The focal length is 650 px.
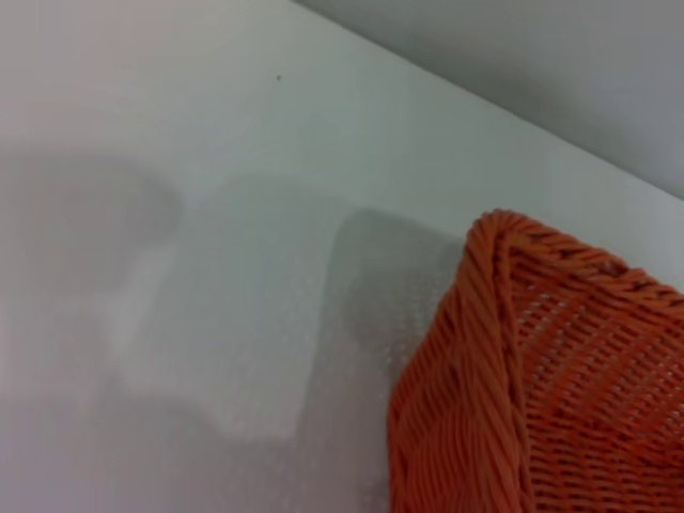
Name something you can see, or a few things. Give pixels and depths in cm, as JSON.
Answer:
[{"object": "grey wall", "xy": [556, 64], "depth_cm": 40.6}]

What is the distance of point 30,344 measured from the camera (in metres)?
0.24

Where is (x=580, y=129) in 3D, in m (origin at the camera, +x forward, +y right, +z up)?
(0.459, 0.172, 0.091)

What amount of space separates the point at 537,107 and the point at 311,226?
0.21 m

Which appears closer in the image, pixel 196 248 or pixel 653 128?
pixel 196 248

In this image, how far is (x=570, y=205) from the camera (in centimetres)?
42.0

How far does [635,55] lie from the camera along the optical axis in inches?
15.29

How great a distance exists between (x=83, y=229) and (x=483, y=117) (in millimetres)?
258

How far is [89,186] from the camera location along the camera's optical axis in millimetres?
272

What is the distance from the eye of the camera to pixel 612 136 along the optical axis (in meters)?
0.46

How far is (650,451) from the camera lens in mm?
348

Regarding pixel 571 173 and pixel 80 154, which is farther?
pixel 571 173

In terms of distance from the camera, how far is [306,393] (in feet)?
0.93

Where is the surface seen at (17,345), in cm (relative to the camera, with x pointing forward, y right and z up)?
(23.6, -11.4, -3.1)

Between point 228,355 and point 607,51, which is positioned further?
point 607,51

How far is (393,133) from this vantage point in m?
0.37

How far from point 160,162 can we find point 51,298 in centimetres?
7.9

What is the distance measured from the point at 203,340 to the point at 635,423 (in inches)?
8.97
